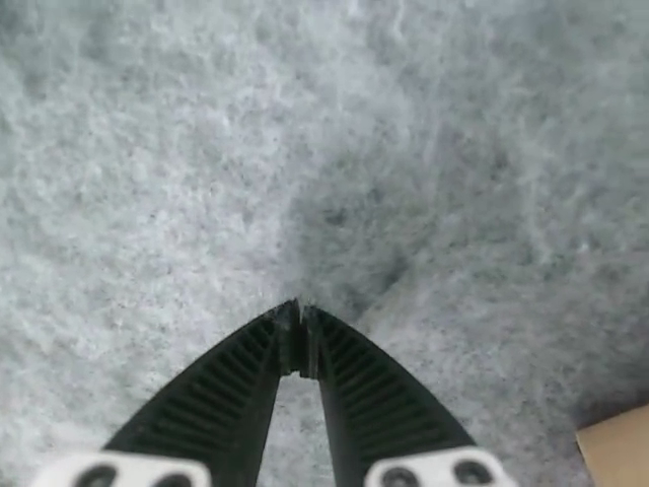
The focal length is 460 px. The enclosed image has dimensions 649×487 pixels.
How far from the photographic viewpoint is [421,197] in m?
0.115

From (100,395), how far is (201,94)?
0.298 feet

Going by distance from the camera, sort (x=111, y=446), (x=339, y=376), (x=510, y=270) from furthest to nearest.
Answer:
(x=510, y=270) → (x=339, y=376) → (x=111, y=446)

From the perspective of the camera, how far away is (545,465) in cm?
14.2

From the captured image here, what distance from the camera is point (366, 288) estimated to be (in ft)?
0.405

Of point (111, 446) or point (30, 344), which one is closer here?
point (111, 446)

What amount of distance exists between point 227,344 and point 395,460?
47 millimetres

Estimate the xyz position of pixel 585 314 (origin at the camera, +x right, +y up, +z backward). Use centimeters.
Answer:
(6.9, -1.9, -12.5)

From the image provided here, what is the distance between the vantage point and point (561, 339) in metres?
0.128

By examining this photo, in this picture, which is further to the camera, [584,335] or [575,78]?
[584,335]

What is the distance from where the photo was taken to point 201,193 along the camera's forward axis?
0.115 metres

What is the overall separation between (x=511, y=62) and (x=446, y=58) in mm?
15

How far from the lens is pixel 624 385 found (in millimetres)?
133

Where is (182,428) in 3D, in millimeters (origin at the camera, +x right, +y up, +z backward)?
(-28, -34, -85)

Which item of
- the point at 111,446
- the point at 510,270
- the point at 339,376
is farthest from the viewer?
the point at 510,270

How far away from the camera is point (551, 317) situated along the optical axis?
0.412ft

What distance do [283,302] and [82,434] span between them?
0.075 metres

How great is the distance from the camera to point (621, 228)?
0.386ft

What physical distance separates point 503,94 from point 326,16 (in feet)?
0.146

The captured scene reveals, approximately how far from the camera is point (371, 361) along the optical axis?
0.104m

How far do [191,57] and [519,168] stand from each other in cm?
8.2

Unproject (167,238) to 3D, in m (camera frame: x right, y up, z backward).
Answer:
(-0.043, 0.001, -0.119)
